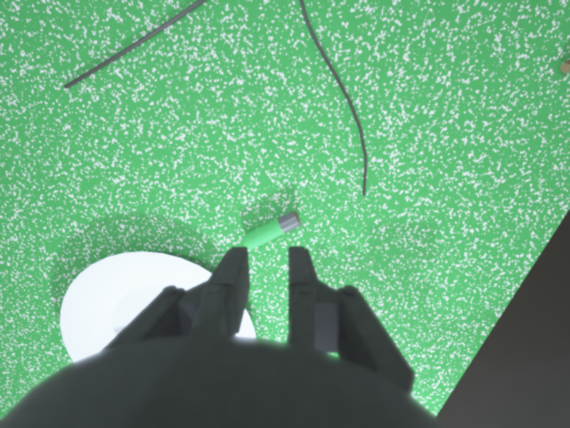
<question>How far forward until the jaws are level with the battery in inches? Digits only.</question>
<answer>5.5</answer>
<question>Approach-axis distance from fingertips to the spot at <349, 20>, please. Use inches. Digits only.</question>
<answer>6.5</answer>
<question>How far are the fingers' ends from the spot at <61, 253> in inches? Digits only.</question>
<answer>12.7</answer>
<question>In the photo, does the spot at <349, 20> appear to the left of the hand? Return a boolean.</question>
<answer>false</answer>
